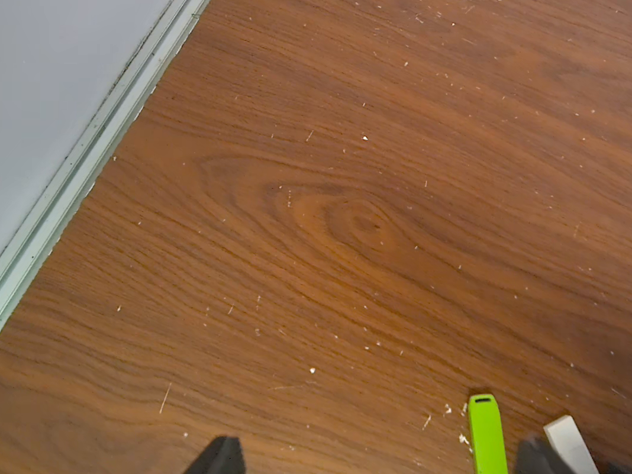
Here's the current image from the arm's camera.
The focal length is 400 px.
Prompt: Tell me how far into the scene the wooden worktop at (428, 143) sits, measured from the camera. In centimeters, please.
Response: About 28.7 cm from the camera.

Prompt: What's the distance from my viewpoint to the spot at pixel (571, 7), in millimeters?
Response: That's 303 mm.

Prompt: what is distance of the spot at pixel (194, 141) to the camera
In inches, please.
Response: 12.0 in, roughly.

